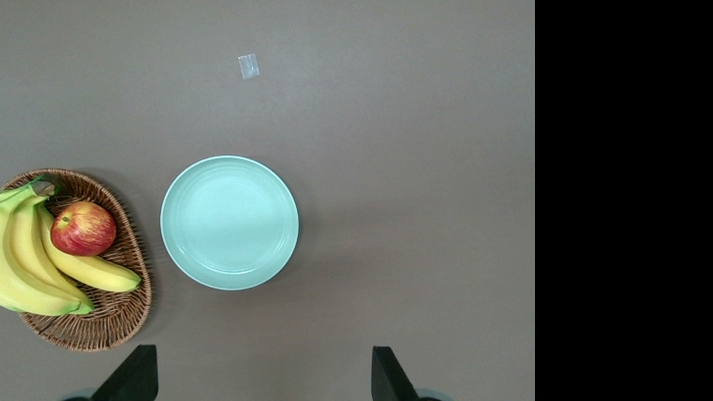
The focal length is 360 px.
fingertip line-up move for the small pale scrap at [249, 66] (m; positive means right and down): [-0.04, -0.24]
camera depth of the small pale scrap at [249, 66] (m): 0.50
